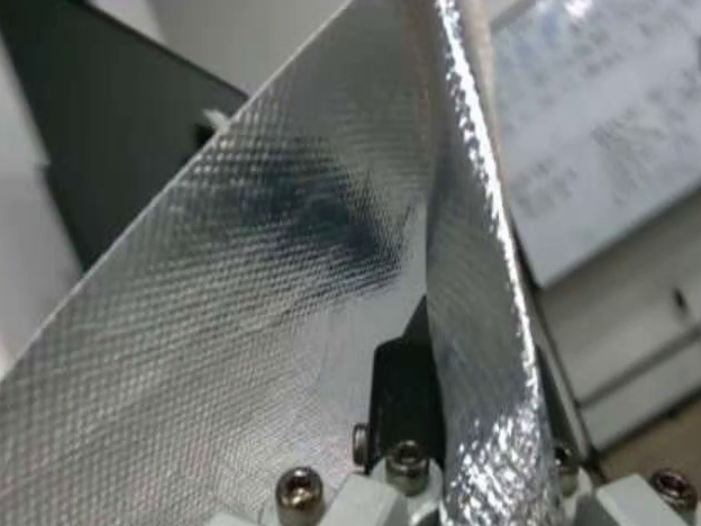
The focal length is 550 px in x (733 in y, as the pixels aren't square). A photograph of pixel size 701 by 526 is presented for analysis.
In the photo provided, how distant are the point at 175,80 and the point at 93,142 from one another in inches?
12.09

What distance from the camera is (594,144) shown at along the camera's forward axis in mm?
2319

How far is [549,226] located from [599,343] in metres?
0.611

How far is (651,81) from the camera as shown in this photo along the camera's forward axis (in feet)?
7.462

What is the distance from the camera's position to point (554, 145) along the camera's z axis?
7.710ft

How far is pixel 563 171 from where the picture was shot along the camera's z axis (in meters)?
2.346

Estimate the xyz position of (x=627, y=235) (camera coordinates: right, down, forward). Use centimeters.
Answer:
(123.1, -9.3, 233.0)

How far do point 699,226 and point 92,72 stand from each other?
2.624 metres

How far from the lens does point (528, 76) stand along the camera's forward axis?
2.367 metres

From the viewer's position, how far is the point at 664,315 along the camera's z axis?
2557 millimetres

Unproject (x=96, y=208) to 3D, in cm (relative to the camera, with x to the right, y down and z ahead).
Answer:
(-36.8, -5.8, 84.2)

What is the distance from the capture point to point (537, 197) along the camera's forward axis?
237.2 centimetres

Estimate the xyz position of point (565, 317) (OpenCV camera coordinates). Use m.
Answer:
(1.079, 0.204, 2.643)

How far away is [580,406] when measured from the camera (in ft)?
8.623

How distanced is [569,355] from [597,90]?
0.972 m

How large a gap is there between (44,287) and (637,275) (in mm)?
2506

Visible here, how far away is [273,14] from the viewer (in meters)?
2.631
